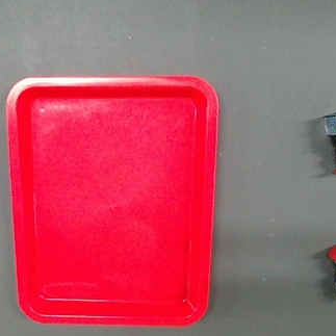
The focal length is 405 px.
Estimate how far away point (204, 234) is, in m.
0.54
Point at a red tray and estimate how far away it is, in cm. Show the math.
Location: (110, 200)
Endpoints: (112, 77), (112, 325)
Size in the image = 325 - 77 = 248 px
True size ≈ 33.3 cm
Distance from the camera = focal length · true size / size in the image = 405 · 33.3 / 248 = 54.4 cm
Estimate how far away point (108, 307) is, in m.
0.58
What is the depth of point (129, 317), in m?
0.57
